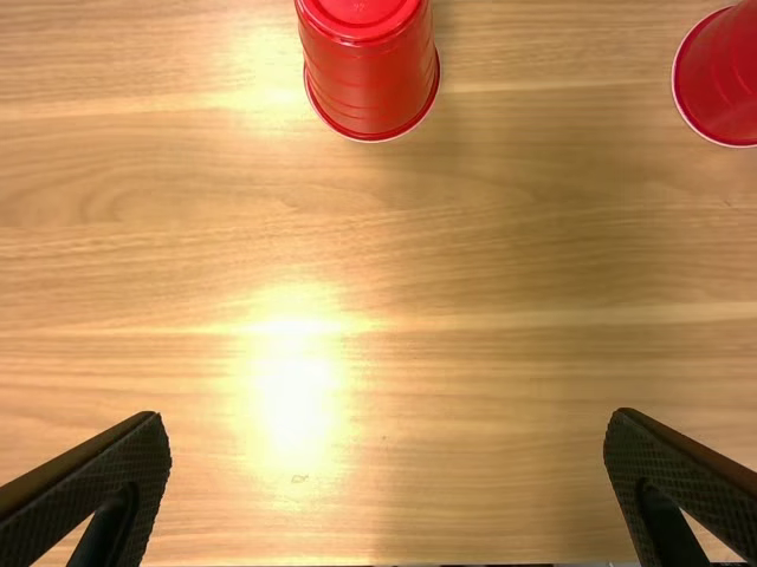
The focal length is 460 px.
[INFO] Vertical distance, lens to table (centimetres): 32.8
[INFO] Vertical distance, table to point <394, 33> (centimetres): 10.8
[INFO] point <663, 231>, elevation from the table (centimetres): 0.0
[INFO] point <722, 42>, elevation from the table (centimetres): 3.7
